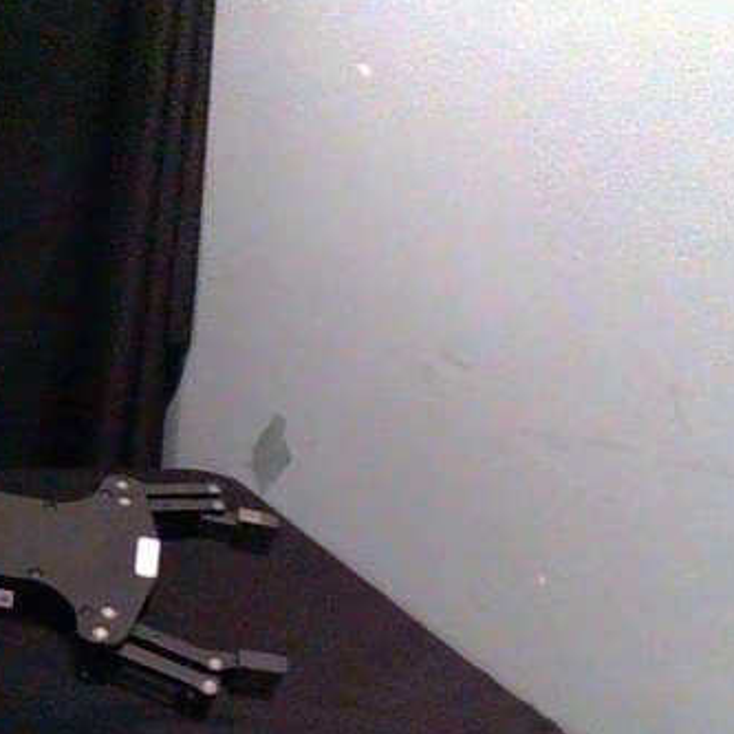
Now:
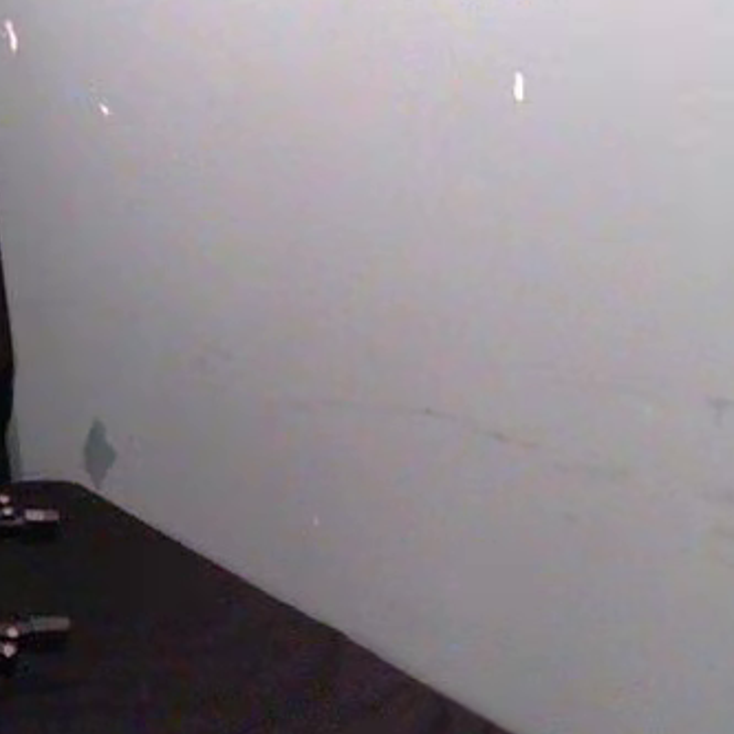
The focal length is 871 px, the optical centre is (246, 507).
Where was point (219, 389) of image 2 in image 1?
[443, 403]
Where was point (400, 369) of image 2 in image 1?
[713, 417]
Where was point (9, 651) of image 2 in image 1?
[210, 688]
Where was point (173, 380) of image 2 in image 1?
[383, 384]
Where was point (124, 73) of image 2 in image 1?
[398, 29]
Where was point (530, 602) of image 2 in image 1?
out of view
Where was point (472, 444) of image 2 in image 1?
out of view
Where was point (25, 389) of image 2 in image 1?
[197, 368]
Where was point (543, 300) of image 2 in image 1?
out of view
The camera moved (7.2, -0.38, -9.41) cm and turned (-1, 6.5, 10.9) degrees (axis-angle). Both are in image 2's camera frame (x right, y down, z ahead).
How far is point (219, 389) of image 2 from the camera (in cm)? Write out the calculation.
Match in image 1: (443, 403)
Lens distortion: small
Without the rotation = (443, 403) rotated by (1, -6.5, -10.9) degrees = (318, 364)
Parallax in x = 318 - 219 = 99 px
Pixels from centre = 318 - 246 = 72 px
Depth = (focal length × move right - pixels from centre × move ahead) / parallax = (871 × 7.2 - 72 × (-9.41)) / 99 = (6271.2 - (-677.52)) / 99 = 6948.72 / 99 = 70.2 cm
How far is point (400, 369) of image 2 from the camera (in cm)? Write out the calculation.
Match in image 1: (713, 417)
Lens distortion: small
Without the rotation = (713, 417) rotated by (1, -6.5, -10.9) degrees = (569, 333)
Parallax in x = 569 - 400 = 169 px
Pixels from centre = 569 - 246 = 323 px
Depth = (focal length × move right - pixels from centre × move ahead) / parallax = (871 × 7.2 - 323 × (-9.41)) / 169 = (6271.2 - (-3039.43)) / 169 = 9310.63 / 169 = 55.1 cm
